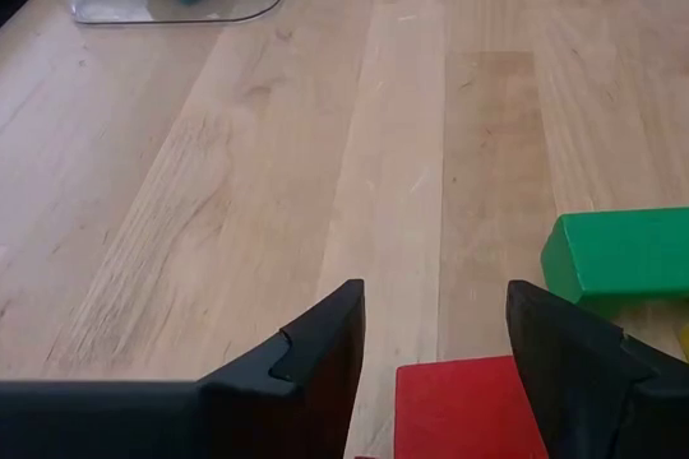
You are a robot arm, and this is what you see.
(1) Would the smooth red block @ (x=466, y=407) have to move leftward in the image to sit directly above or below the green block @ (x=657, y=255)?
Solution: no
(2) Would the claim 'the smooth red block @ (x=466, y=407) sits to the left of the green block @ (x=657, y=255) from the camera's view' be a mistake?
Solution: no
